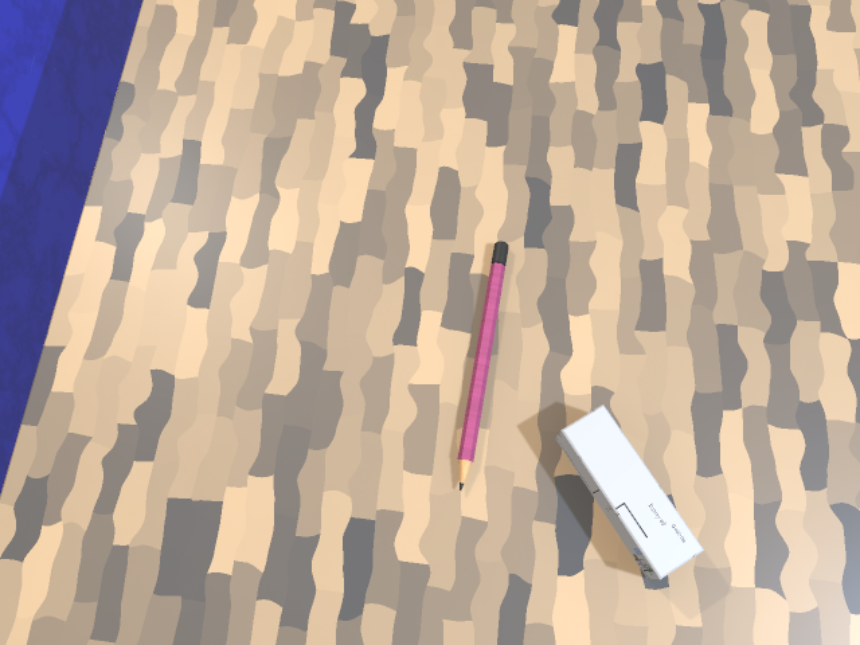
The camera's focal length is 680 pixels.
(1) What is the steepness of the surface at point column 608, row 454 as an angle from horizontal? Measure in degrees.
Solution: approx. 0 deg
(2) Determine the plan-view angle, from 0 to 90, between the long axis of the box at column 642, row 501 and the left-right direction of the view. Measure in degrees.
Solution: approx. 59 deg
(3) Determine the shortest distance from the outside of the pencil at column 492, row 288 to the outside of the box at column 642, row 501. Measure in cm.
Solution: approx. 3.7 cm
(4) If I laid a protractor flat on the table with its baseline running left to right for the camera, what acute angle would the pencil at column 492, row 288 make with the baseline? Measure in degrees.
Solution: approx. 79 deg
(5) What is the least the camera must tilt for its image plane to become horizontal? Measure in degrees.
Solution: approx. 19 deg
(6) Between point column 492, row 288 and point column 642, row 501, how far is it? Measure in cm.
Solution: approx. 12.6 cm
